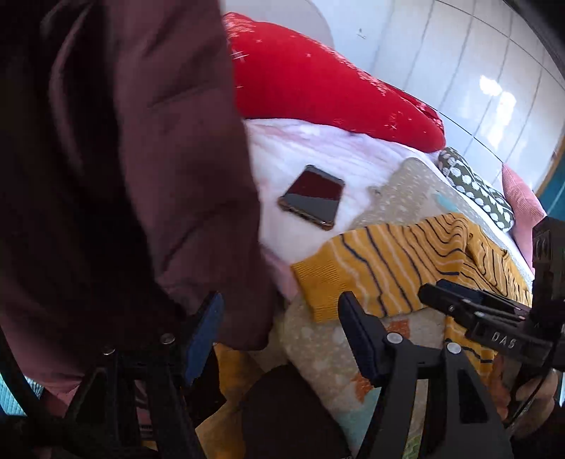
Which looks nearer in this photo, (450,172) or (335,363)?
(335,363)

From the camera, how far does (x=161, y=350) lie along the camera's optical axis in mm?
64

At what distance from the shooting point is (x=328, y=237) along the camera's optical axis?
0.262 meters

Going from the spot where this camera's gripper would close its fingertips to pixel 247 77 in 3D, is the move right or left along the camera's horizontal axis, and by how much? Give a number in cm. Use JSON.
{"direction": "left", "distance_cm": 7.3}

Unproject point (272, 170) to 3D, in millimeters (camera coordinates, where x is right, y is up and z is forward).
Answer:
(-13, 102, 317)

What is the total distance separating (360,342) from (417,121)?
2.694ft

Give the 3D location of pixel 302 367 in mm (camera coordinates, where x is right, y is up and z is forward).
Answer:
(21, -129, 190)

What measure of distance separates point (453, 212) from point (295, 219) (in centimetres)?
47.0

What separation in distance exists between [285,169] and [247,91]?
9.75 inches

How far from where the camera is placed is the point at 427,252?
0.294 meters

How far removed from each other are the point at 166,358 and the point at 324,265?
17.7 centimetres

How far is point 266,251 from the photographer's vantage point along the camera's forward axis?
238 mm

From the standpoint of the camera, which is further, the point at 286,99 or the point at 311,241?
the point at 286,99

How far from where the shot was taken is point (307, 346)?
19.4cm

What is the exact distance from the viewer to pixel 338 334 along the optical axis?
0.629ft

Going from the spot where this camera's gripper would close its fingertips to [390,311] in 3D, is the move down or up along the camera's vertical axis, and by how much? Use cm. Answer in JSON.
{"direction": "down", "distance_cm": 4.0}

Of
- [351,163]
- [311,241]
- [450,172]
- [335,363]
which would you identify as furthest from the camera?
[450,172]

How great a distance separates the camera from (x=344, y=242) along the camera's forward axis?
23.9 cm

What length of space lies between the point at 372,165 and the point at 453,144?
1.925m

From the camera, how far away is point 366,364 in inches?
2.68

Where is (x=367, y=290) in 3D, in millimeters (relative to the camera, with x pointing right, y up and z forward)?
(86, -52, 200)

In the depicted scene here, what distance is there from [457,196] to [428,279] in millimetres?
465

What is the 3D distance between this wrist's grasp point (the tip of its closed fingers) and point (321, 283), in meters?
0.087

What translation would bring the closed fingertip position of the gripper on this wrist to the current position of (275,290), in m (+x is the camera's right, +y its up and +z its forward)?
(-0.006, -0.020, 0.094)

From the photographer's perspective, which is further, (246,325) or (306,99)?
(306,99)

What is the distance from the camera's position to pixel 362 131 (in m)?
0.587

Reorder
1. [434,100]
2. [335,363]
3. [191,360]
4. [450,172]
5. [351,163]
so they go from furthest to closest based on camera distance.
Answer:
[434,100] > [450,172] > [351,163] > [335,363] > [191,360]
